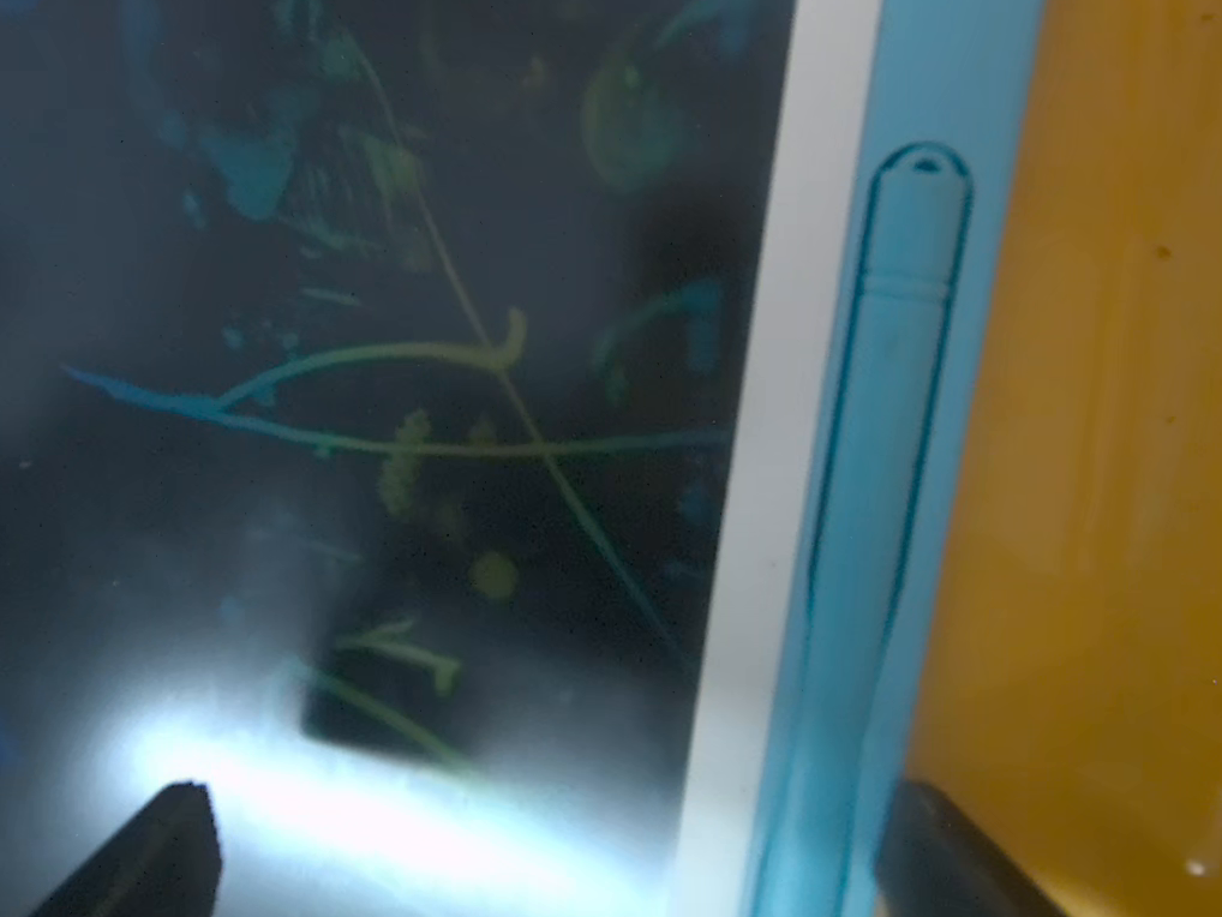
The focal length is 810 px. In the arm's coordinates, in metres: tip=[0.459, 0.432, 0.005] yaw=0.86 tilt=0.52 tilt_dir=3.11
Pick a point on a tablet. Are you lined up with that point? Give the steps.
Tablet: at (225, 256)
Going straight down, the gripper lands at: (571, 820)
Gap right in the picture ≈ -0.041 m
Gap up in the picture ≈ 0.063 m
Picture right, in the arm's axes = (cos(yaw), sin(yaw)) = (cos(0.86), sin(0.86)) = (0.652, 0.758)
Picture up, in the arm's axes = (-sin(yaw), cos(yaw)) = (-0.758, 0.652)
Move = gap right * picture right + gap up * picture up = -0.041 * (0.652, 0.758) + 0.063 * (-0.758, 0.652) = (-0.074, 0.010) m
Goal = tip + move = (0.459, 0.432) + (-0.074, 0.010) = (0.385, 0.442) m
Distance to move = sqrt((-0.074)^2 + 0.010^2) = 0.075 m
Lined up (within 0.02 m)? 0.075 >= 0.02, so no
